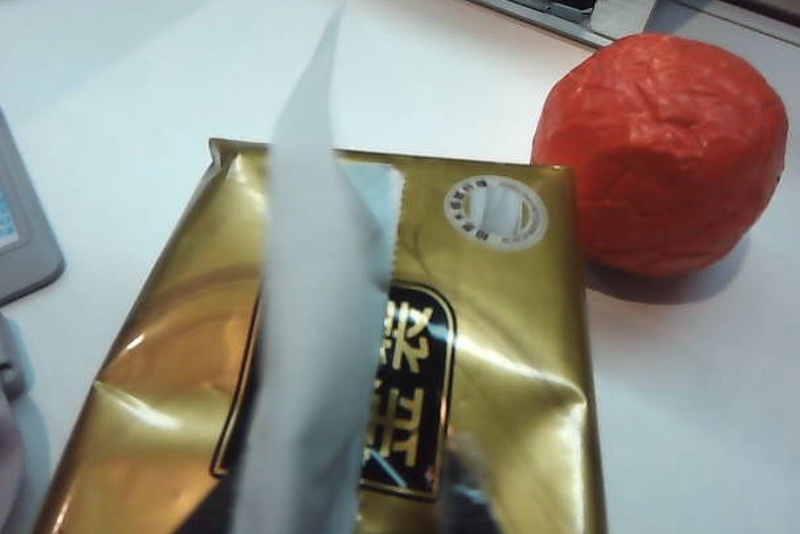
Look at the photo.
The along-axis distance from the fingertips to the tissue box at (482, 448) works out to 0.8 cm.
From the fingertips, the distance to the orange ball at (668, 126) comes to 11.8 cm.
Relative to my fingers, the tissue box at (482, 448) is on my right.
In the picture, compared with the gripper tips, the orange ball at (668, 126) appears higher.
